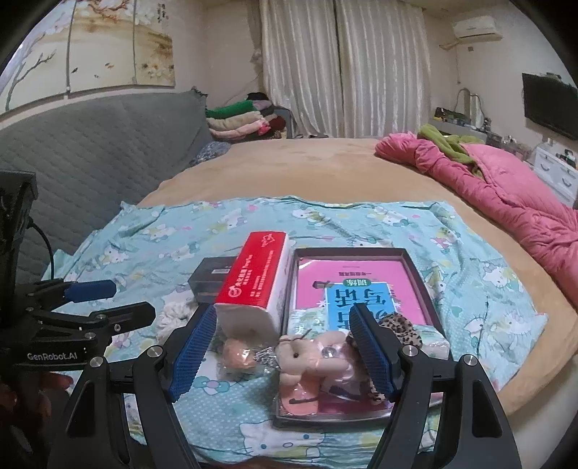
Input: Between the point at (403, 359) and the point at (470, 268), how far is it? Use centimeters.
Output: The distance is about 44.0 centimeters.
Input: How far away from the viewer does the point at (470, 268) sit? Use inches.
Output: About 13.7 inches.
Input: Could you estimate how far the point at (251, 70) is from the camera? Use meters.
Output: Maybe 2.120 meters.
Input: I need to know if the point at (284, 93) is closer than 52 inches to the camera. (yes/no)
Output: no
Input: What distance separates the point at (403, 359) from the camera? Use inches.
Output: I'd estimate 2.8 inches.
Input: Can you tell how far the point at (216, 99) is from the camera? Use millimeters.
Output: The point at (216, 99) sits about 2261 millimeters away.
